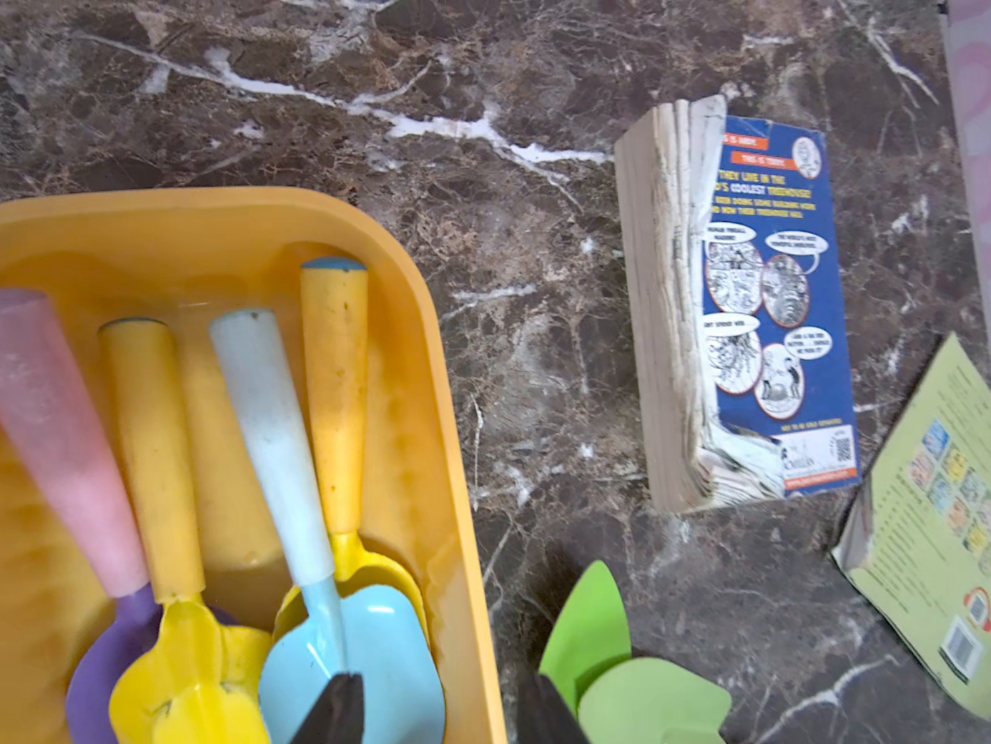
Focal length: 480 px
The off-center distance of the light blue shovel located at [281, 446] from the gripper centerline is 59 mm left.
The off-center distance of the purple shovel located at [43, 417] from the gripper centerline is 122 mm left.
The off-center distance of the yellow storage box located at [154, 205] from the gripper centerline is 90 mm left.
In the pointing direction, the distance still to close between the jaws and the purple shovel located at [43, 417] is 71 mm.
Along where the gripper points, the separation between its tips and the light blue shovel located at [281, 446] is 94 mm.
